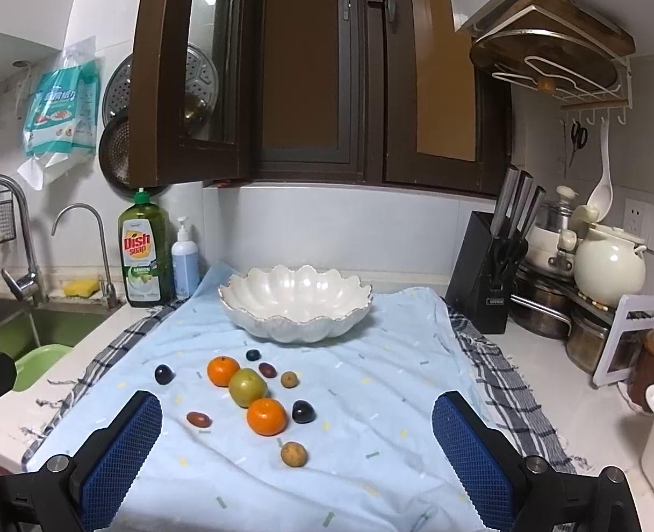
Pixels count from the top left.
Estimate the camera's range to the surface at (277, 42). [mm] 739mm.
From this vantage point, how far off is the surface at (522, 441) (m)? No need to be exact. Approximately 0.32m.
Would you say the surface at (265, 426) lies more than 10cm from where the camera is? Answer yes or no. Yes.
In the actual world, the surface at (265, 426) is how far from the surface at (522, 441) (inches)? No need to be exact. Somewhere around 12in.
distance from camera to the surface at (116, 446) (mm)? Maybe 66mm.
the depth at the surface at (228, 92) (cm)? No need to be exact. Its depth is about 61cm.
